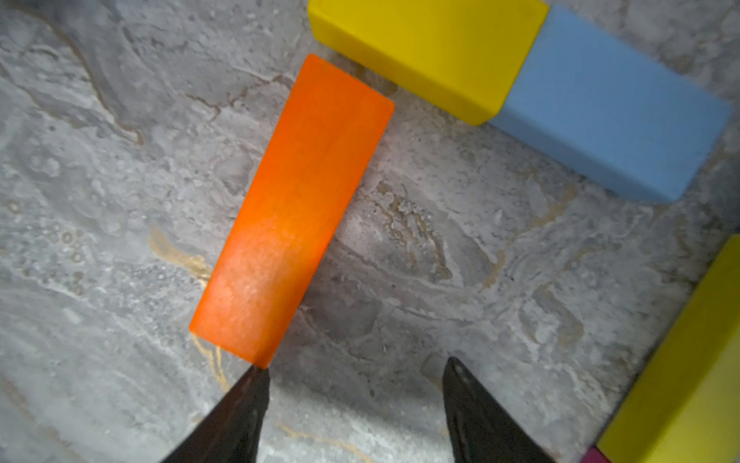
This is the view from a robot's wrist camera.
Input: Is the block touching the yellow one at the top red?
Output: No, the block touching the yellow one at the top is light blue.
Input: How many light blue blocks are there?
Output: There is one light blue block.
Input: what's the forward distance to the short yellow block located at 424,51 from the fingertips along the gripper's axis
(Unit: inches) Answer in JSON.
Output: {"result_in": 0.9}
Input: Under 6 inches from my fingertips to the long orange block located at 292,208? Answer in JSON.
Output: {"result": true}
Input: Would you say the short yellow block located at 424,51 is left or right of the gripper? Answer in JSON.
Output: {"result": "right"}
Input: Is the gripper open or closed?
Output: It is open.
